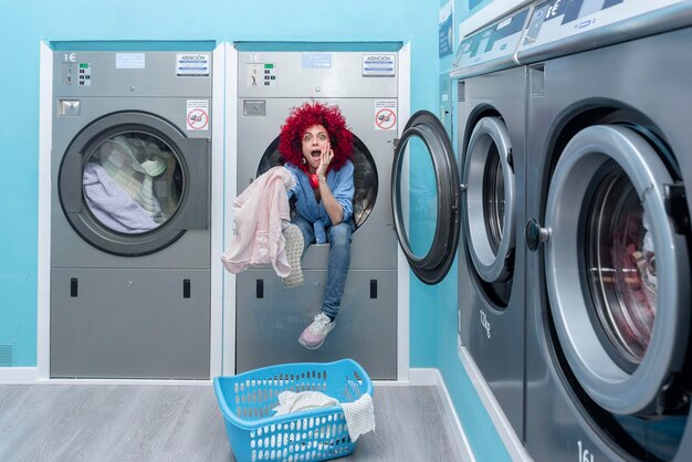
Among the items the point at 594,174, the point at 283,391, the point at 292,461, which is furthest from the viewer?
the point at 283,391

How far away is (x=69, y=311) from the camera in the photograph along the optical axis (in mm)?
2949

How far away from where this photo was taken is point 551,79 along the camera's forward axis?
4.02ft

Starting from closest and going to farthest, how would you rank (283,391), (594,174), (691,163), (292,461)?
(691,163)
(594,174)
(292,461)
(283,391)

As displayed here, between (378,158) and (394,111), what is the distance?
0.77 feet

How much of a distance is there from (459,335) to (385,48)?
143 cm

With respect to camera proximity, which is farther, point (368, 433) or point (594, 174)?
point (368, 433)

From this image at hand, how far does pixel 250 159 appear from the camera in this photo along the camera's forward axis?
2918 mm

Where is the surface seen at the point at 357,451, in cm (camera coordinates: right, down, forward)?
(4, 83, 230)

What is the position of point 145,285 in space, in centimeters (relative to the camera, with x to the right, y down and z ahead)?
(-96, 26, 294)

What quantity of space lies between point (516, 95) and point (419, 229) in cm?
107

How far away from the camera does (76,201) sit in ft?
9.44

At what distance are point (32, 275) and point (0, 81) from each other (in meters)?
0.94

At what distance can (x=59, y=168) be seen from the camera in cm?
290

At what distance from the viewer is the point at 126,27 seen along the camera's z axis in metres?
2.91

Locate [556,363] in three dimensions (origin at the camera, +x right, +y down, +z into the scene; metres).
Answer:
(0.43, 0.27, 1.24)

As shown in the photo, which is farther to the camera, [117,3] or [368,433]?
[117,3]

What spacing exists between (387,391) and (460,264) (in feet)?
3.21

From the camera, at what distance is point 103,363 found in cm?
296

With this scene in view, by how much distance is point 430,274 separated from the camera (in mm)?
2240

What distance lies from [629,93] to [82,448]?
222 cm

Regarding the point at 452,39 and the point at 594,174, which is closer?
the point at 594,174

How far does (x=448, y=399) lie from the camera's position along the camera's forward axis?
103 inches
